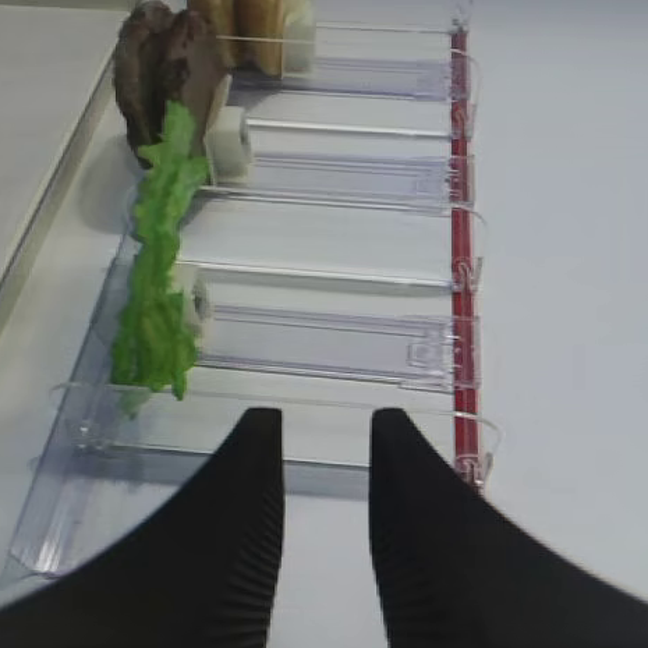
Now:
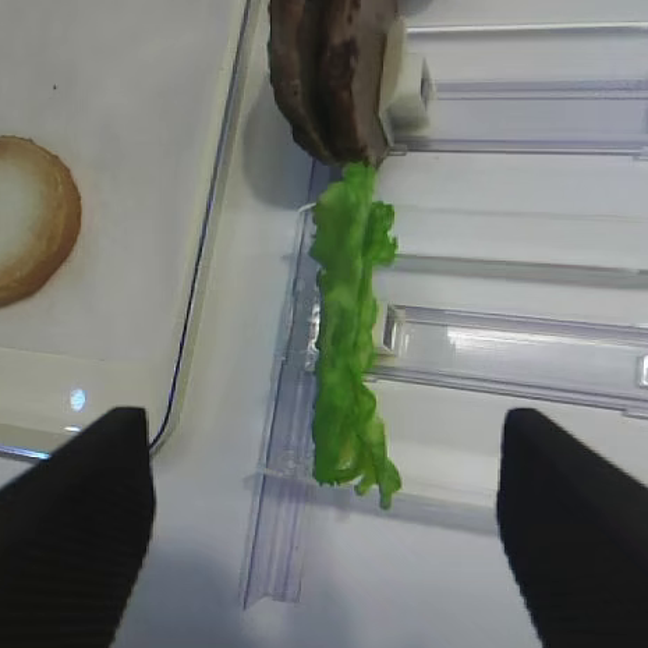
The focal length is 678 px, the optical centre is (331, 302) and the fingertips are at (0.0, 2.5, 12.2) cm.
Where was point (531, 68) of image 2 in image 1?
[329, 151]
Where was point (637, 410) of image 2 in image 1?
[410, 383]
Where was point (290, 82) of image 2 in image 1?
[130, 81]
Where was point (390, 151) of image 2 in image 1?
[213, 194]
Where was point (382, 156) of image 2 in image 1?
[206, 195]
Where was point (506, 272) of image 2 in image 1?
[306, 283]
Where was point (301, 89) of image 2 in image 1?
[139, 89]
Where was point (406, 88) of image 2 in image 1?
[227, 126]
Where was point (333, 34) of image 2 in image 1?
[170, 52]
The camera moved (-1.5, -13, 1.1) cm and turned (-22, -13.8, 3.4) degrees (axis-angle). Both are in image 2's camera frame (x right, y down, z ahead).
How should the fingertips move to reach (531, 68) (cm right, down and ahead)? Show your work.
In image 1: (329, 151)
Lens distortion: small
Without the rotation = (329, 151) rotated by (22, 13.8, -3.4) degrees = (493, -182)
Disparity in y = -182 - 68 = -250 px
Pixels from centre = -182 - 302 = -484 px
Depth = (focal length × move down - pixels from centre × move ahead) / disparity = (678 × (-13) - (-484) × 1.1) / (-250) = (-8814 - (-532.4)) / (-250) = -8281.6 / (-250) = 33.1 cm
Right of the camera = (x - centre x) × depth / focal length = (531 - 331) × 33.1 / 678 = 9.8 cm
Down from the camera = (y - centre y) × depth / focal length = (68 - 302) × 33.1 / 678 = -11.4 cm
From the fingertips = (right, down, depth) - fingertips = (9.8, -11.4, 33.1) - (0.0, 2.5, 12.2) = (9.8, -13.9, 20.9) cm
Between the fingers? no
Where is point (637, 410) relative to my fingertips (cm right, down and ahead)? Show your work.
In image 1: (410, 383)
Lens distortion: small
Without the rotation = (410, 383) rotated by (22, 13.8, -3.4) degrees = (588, 103)
Disparity in y = 103 - 410 = -307 px
Pixels from centre = 103 - 302 = -199 px
Depth = (focal length × move down - pixels from centre × move ahead) / disparity = (678 × (-13) - (-199) × 1.1) / (-307) = (-8814 - (-218.9)) / (-307) = -8595.1 / (-307) = 28.0 cm
Right of the camera = (x - centre x) × depth / focal length = (637 - 331) × 28.0 / 678 = 12.6 cm
Down from the camera = (y - centre y) × depth / focal length = (410 - 302) × 28.0 / 678 = 4.5 cm
From the fingertips = (right, down, depth) - fingertips = (12.6, 4.5, 28.0) - (0.0, 2.5, 12.2) = (12.6, 2.0, 15.8) cm
Between the fingers? no
